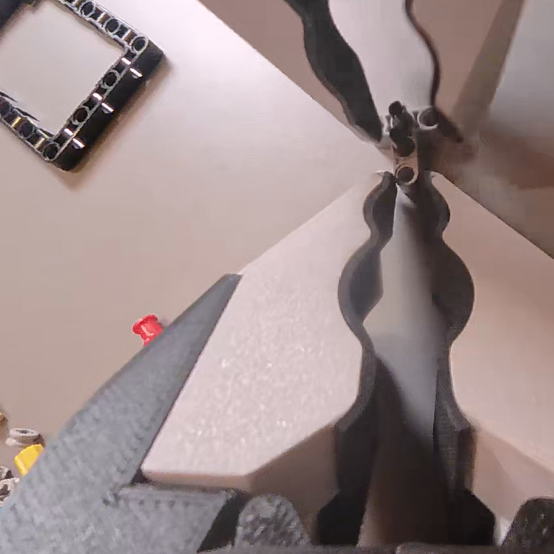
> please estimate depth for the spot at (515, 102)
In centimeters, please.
around 14.0 centimetres
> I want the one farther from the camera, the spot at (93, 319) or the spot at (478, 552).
the spot at (93, 319)
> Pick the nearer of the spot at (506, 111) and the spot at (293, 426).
the spot at (293, 426)
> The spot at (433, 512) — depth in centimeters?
around 13.2 centimetres
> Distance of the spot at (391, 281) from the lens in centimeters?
around 14.8 centimetres
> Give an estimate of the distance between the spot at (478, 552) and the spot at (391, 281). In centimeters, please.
around 10.0 centimetres
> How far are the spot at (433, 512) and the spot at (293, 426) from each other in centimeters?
around 8.0 centimetres
